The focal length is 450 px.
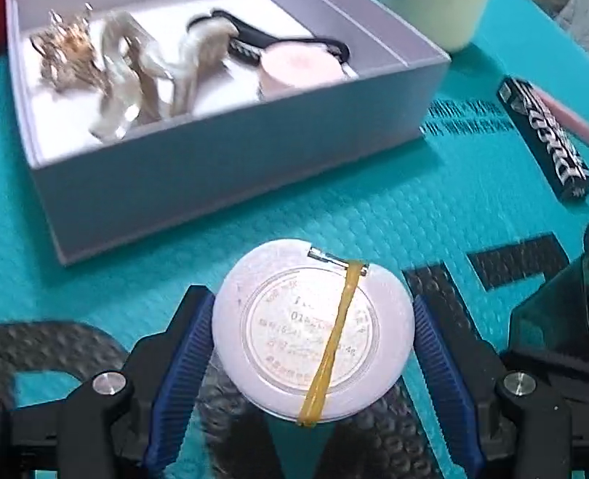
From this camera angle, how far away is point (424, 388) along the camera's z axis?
0.172 meters

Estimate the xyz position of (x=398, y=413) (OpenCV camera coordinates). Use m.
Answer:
(0.040, 0.070, 0.165)

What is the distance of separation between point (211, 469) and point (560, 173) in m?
0.259

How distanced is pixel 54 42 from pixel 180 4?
0.436 ft

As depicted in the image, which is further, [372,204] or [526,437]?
[372,204]

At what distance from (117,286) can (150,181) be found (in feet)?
0.154

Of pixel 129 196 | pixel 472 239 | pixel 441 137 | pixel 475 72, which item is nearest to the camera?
pixel 129 196

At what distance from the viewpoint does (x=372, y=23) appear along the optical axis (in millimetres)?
263

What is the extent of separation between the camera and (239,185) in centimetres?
20.5

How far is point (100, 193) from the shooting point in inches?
6.33

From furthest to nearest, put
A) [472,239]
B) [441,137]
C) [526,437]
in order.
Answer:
[441,137] > [472,239] > [526,437]

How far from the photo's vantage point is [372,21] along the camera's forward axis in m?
0.262

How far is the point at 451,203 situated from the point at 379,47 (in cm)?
11.3

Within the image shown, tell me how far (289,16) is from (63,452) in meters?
0.346

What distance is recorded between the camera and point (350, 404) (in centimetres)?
10.5

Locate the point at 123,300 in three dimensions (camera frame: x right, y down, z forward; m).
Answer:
(-0.070, 0.026, 0.175)

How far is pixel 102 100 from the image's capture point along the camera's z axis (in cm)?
23.8

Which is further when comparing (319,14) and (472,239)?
(319,14)

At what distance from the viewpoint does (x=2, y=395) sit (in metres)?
0.139

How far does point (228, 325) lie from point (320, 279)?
2.6cm

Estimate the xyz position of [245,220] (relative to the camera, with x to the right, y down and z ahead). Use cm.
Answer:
(-2.3, -0.9, 20.8)

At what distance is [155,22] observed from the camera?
0.295m
